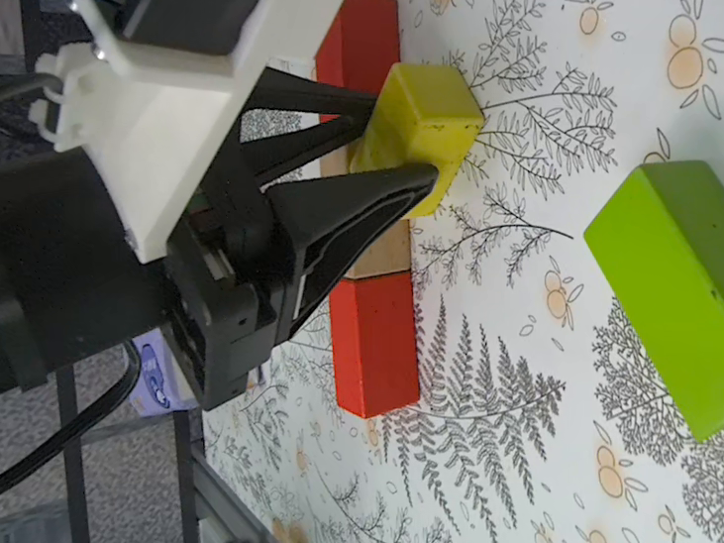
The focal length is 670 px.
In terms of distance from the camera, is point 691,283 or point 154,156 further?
point 154,156

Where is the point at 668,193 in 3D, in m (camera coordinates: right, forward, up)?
(0.076, 0.154, 0.018)

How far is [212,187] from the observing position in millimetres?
220

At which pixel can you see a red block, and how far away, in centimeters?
[360, 39], 30.4 centimeters

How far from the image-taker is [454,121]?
10.16 inches

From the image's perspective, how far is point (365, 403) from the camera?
1.074 ft

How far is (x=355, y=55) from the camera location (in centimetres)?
30.3

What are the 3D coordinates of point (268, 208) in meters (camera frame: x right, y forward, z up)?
(-0.026, 0.229, 0.019)

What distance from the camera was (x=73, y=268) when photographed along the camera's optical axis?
22.1 cm

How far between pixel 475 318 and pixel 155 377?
0.313 metres

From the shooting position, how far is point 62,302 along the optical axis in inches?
8.80

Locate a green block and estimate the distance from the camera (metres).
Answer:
(711,306), 0.142 metres

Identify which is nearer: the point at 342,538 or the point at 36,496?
the point at 342,538

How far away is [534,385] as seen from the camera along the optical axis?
25.6 cm

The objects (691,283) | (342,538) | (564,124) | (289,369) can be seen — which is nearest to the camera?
(691,283)

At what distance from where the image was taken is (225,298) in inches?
8.41

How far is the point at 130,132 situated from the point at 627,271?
5.32 inches

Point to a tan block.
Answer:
(384,257)

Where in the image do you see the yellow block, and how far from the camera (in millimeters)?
[429, 123], 256 millimeters

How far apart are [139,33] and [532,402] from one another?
0.580 ft

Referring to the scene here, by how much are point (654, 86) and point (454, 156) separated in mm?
105
